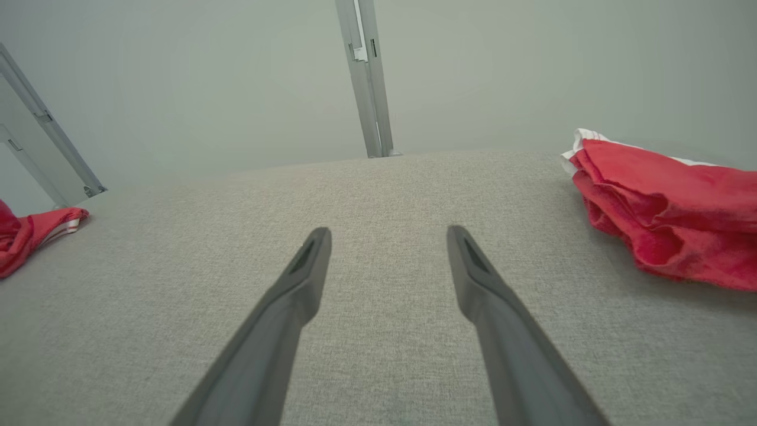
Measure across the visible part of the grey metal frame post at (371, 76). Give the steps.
Physical span ≈ 6.7 cm
Opposite edges: (352, 80), (382, 74)
Span in the image = √((382 - 352)² + (80 - 74)²) = 31 px
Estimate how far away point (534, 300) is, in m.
0.190
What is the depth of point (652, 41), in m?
0.496
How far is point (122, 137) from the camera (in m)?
0.800
